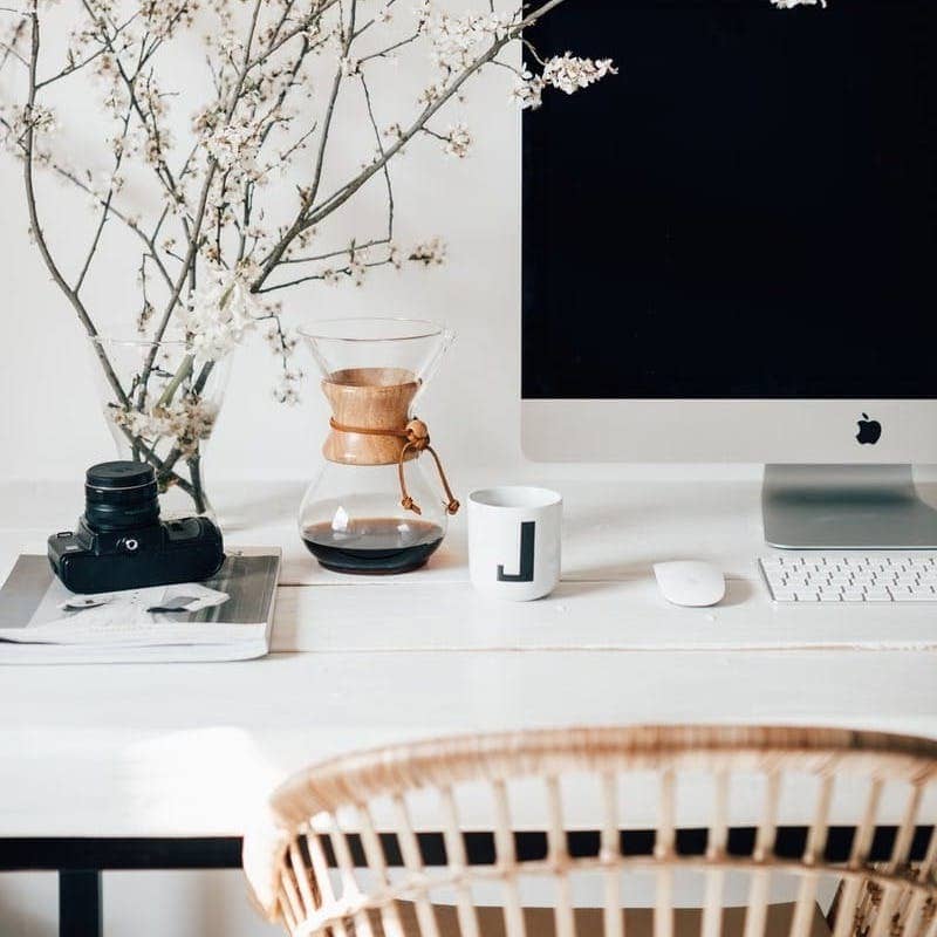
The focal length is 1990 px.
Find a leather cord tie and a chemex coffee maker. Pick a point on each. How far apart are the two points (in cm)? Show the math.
Leather cord tie: pixel (410, 445), depth ≈ 168.8 cm
Chemex coffee maker: pixel (377, 448), depth ≈ 169.0 cm
Offset in the image plane ≈ 2.8 cm
Depth offset = 169.0 - 168.8 = 0.2 cm
Distance = √(offset in the image plane² + depth offset²) = √(2.8² + 0.2²) = 2.8 cm
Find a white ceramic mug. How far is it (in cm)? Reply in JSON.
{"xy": [514, 541], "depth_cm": 161.8}
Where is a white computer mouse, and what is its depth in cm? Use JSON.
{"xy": [690, 582], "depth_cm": 164.1}
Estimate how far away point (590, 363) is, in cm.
177.0
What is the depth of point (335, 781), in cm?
115.3
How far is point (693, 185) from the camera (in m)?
1.738
